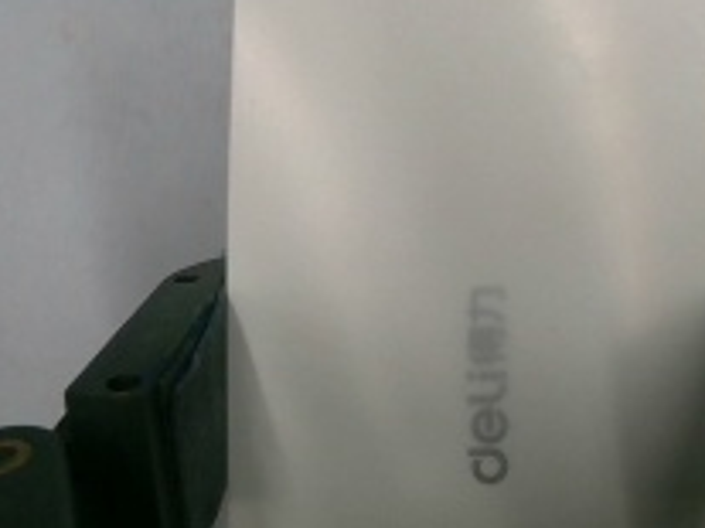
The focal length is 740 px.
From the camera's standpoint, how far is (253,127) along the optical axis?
0.091 meters

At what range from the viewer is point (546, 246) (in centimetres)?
8.7

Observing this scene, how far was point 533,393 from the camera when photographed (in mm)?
86

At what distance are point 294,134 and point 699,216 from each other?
5.0 cm

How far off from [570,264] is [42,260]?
9.8 centimetres

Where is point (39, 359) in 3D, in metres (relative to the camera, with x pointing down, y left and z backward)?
(0.017, 0.055, -0.135)

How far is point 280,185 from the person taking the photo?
9.0cm

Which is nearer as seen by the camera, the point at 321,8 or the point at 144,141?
the point at 321,8

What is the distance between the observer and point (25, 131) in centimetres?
14.7

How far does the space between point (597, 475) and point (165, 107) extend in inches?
4.29

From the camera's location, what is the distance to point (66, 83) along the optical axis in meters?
0.151

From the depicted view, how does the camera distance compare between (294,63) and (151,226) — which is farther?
(151,226)

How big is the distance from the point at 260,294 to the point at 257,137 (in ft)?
0.062

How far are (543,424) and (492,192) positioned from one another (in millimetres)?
28

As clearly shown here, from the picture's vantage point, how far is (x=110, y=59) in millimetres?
153

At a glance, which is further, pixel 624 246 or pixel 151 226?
pixel 151 226

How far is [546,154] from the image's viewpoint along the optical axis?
0.088m

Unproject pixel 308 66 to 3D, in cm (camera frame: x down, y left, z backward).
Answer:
(-2.4, 0.5, -9.0)

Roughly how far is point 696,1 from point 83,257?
0.110 metres

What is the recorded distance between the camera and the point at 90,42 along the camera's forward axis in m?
0.154

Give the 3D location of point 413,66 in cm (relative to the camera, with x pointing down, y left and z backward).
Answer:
(-2.4, -0.8, -8.9)
